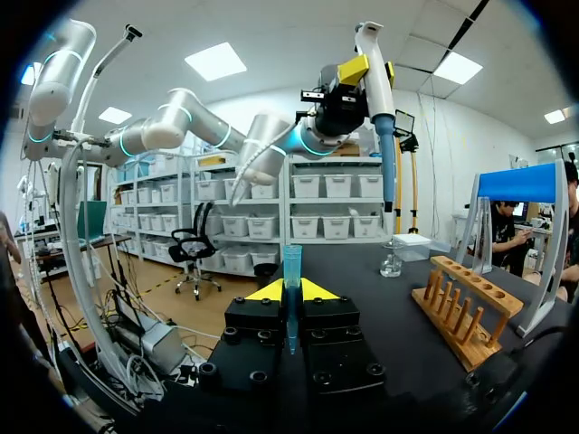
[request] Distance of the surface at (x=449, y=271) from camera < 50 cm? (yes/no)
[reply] Yes
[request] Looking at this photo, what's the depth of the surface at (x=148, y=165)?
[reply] 254.3 cm
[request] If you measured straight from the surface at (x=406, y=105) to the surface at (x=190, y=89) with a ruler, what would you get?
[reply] 324.0 cm
